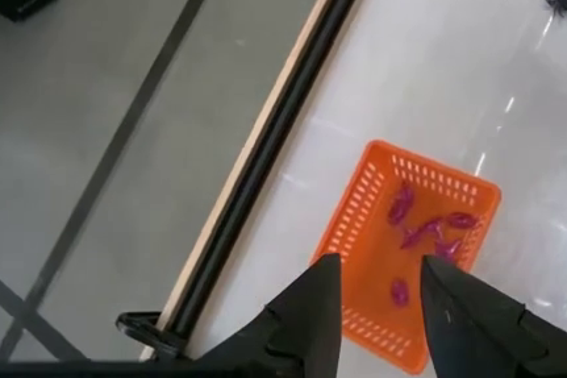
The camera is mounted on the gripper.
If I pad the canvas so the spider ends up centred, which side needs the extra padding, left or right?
right
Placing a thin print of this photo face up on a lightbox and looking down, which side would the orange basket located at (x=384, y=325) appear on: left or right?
right
